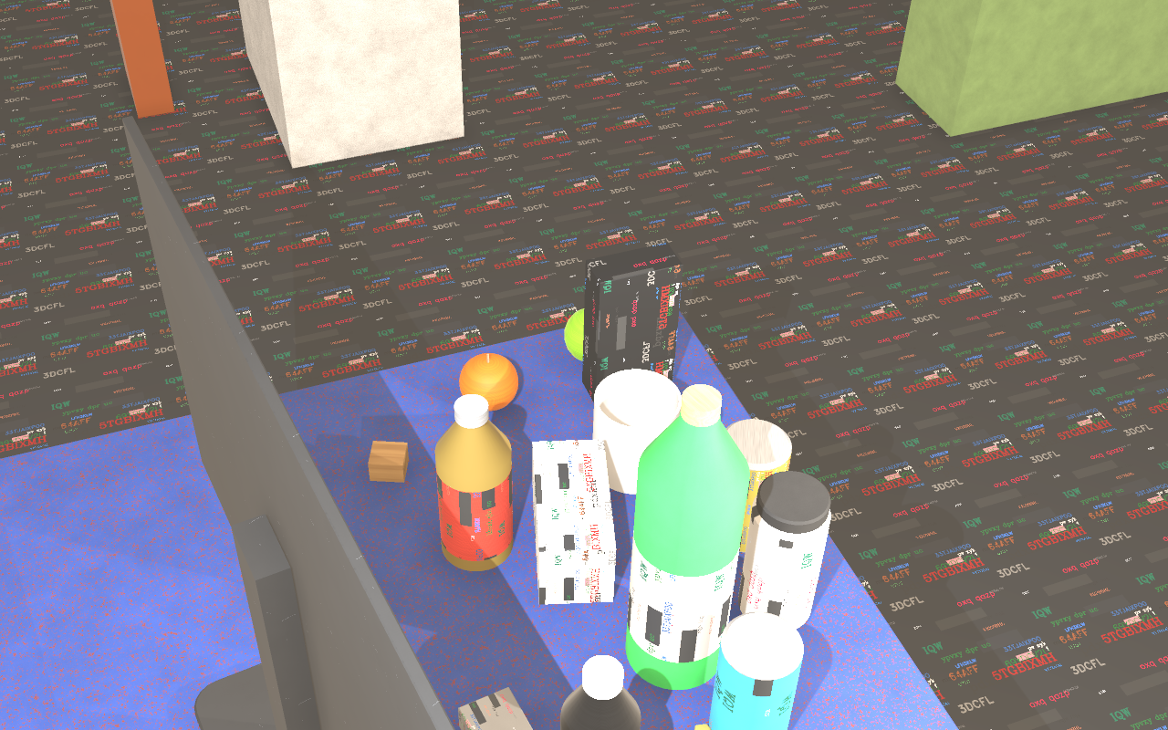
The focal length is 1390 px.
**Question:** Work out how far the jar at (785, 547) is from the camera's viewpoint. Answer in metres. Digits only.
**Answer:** 1.18

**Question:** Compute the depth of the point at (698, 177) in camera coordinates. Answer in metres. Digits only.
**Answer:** 3.43

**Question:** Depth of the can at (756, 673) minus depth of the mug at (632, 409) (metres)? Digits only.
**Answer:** -0.34

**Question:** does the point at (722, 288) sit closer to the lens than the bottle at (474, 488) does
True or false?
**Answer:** false

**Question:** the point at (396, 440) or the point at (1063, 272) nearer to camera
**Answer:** point at (396, 440)

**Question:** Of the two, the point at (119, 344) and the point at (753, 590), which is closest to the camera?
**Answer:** point at (753, 590)

